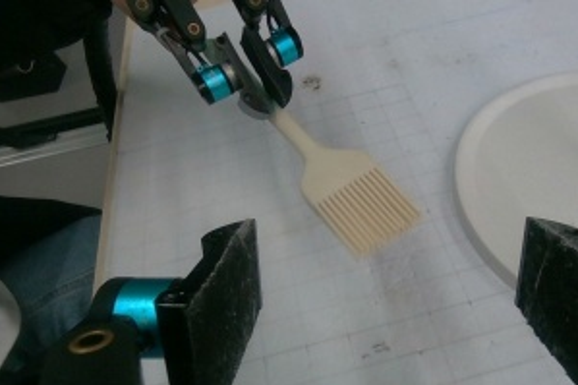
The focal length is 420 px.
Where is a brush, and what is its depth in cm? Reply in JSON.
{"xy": [368, 211], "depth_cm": 16.1}
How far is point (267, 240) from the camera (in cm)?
27.4
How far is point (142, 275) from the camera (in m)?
0.273
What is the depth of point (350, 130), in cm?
32.3
